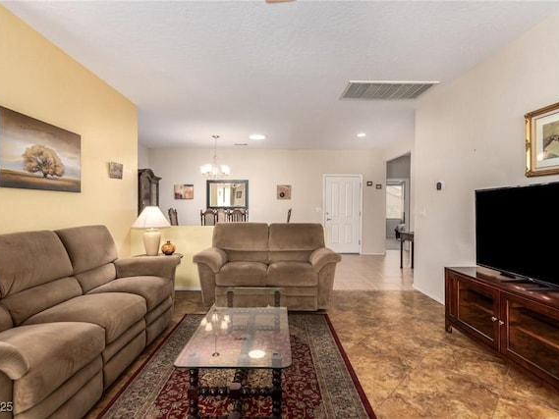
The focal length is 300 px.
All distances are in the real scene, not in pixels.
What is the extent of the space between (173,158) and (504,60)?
6495mm

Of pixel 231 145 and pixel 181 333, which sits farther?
pixel 231 145

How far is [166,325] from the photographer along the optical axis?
2.83 meters

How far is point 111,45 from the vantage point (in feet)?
8.34

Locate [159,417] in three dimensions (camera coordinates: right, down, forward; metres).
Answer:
(-0.67, 1.17, 1.65)

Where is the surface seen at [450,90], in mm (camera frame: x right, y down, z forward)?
(1992, -1387, 3516)

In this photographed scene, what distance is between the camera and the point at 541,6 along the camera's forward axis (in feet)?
7.02

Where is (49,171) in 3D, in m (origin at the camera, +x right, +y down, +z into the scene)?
(-1.94, -0.32, 2.46)

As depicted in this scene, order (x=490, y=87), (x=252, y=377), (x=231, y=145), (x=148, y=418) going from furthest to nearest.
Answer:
(x=231, y=145)
(x=490, y=87)
(x=252, y=377)
(x=148, y=418)

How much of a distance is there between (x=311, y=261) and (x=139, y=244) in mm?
2332

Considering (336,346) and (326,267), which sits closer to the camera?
(336,346)

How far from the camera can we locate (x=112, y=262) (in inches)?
116

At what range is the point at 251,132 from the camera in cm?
561

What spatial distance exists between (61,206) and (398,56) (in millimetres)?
3376

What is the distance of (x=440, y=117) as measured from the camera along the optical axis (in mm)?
3741

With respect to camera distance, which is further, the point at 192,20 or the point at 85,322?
the point at 192,20

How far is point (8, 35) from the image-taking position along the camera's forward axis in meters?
2.08

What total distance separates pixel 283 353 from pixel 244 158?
6.04m

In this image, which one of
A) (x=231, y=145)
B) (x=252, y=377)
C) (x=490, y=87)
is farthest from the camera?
(x=231, y=145)

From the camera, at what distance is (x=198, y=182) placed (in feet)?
23.9

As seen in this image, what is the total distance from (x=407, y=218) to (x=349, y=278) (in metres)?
5.72

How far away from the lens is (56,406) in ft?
4.68

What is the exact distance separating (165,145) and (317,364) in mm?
6141
